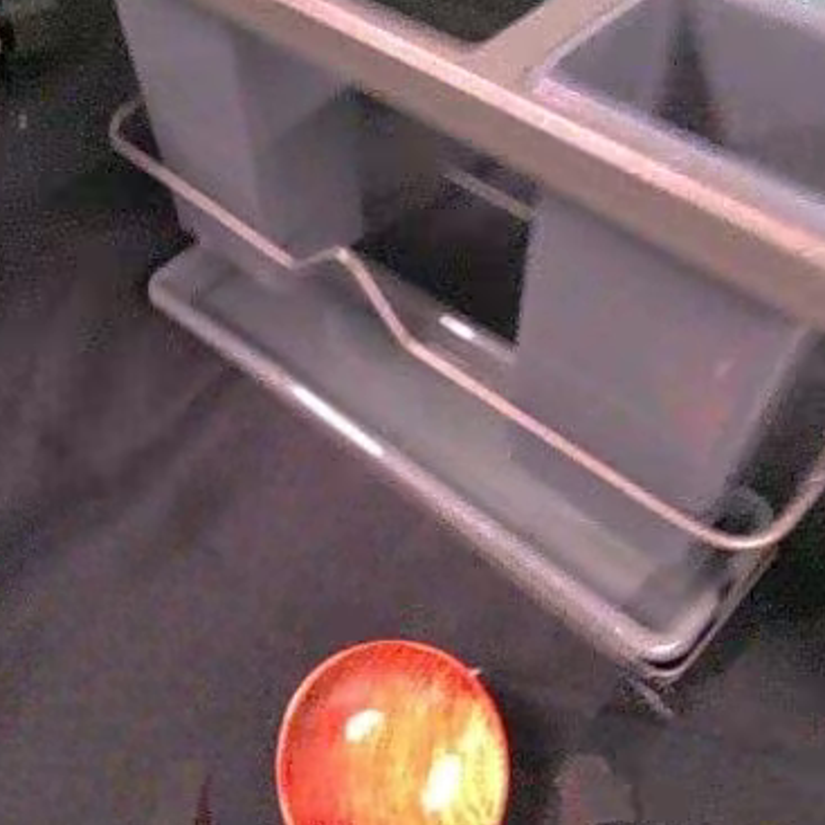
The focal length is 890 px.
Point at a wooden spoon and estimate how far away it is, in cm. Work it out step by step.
Position in the image: (390, 740)
Edge pixels: (282, 805), (504, 805)
Size in pixels = 504 - 282 = 222 px
Actual size ~ 5.7 cm
Distance = focal length * actual size / size in pixels = 890 * 5.7 / 222 = 22.9 cm
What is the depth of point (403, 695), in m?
0.242
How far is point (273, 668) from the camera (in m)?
0.271
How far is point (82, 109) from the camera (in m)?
0.444
